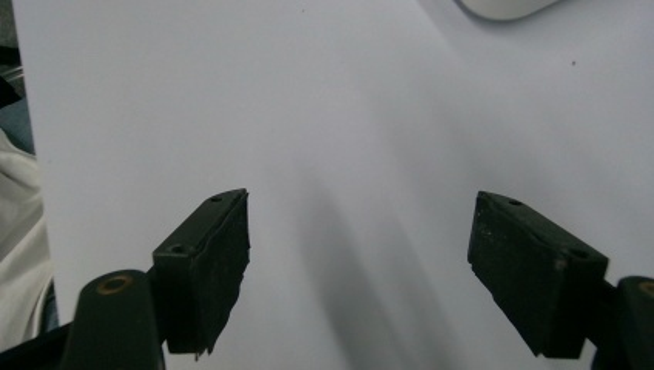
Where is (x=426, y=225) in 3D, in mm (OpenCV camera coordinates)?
(42, 17, 141)

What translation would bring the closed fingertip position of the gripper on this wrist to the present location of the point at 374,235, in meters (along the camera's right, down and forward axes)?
(0.012, 0.013, 0.030)

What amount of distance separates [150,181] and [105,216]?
0.087 feet

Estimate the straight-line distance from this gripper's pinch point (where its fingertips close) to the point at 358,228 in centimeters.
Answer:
3.4

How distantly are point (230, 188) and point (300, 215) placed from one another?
3.6 cm

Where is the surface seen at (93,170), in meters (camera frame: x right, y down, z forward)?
(-0.118, -0.008, 0.168)

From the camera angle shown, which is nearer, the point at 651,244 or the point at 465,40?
the point at 651,244

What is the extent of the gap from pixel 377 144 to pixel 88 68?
16.9cm

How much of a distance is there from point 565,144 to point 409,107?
0.069 meters

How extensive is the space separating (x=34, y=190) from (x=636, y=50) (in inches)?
16.02

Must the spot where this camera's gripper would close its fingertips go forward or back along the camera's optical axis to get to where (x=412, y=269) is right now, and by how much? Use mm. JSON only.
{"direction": "forward", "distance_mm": 24}

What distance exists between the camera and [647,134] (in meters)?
0.141

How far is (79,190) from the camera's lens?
16.6cm

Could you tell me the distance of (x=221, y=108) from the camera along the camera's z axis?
0.170 m

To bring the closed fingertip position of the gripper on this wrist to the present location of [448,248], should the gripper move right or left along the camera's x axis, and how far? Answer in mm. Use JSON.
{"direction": "right", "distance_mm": 41}

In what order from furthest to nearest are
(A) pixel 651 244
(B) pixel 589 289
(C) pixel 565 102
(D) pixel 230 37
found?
(D) pixel 230 37
(C) pixel 565 102
(A) pixel 651 244
(B) pixel 589 289

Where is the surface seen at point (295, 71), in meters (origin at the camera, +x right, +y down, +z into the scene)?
(-0.016, -0.059, 0.172)

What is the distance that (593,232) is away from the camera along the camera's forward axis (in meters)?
0.132

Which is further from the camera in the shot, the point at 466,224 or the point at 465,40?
the point at 465,40

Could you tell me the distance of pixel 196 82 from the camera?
177 mm

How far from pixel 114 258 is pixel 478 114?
0.590 ft

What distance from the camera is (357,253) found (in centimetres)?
14.1

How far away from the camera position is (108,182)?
0.165 metres

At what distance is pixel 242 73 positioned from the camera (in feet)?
0.576

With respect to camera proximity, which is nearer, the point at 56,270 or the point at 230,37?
the point at 56,270

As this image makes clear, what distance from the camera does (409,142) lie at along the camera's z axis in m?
0.153

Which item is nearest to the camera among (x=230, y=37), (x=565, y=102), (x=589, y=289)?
(x=589, y=289)
